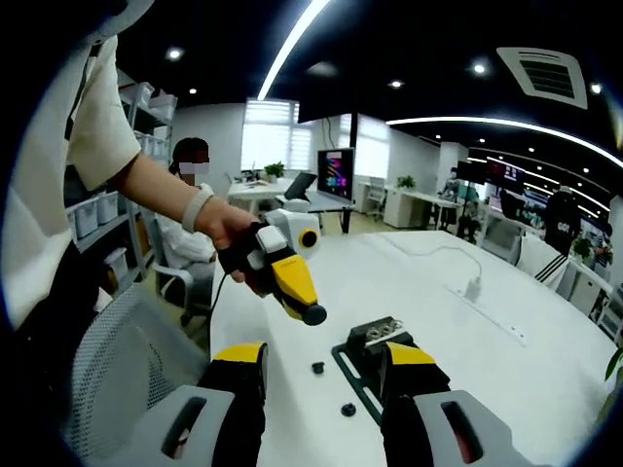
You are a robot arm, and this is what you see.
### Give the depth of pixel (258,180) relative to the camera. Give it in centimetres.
~301.9 cm.

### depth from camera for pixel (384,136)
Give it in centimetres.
~470.4 cm.

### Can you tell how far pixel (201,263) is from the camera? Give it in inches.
~33.9 in.

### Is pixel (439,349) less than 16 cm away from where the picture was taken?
No.

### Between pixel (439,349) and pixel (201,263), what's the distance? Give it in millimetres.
~969 mm.

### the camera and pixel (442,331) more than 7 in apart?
Yes.

